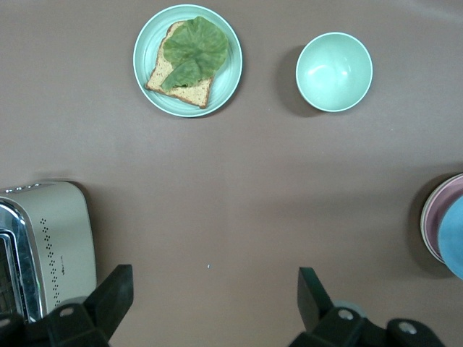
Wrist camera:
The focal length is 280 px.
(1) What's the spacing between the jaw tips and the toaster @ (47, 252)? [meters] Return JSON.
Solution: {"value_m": 0.375}
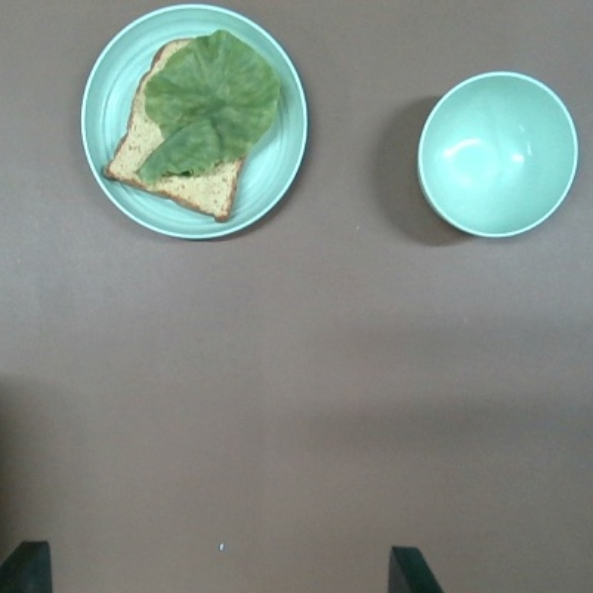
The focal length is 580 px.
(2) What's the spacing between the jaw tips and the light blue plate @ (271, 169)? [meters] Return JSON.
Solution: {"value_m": 0.431}
